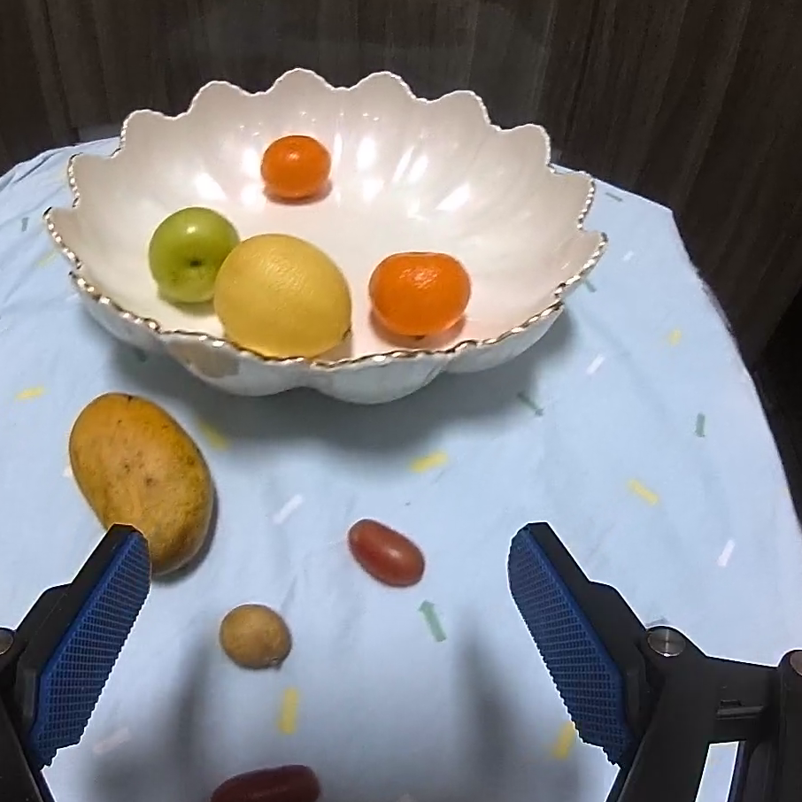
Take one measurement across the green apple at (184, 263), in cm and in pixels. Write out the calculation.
Physical size ≈ 4.9 cm
Endpoints: (167, 301), (209, 209)
Size in pixels = √((209 - 167)² + (301 - 209)²) = 101 px
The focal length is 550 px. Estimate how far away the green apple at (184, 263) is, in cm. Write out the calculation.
Distance from the camera = focal length × physical size / size in pixels = 550 × 4.9 / 101 = 26.7 cm
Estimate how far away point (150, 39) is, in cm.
48.0
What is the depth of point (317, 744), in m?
0.148
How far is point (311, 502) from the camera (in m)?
0.208
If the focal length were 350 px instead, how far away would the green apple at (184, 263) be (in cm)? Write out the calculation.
Distance from the camera = focal length × physical size / size in pixels = 350 × 4.9 / 101 = 17.0 cm
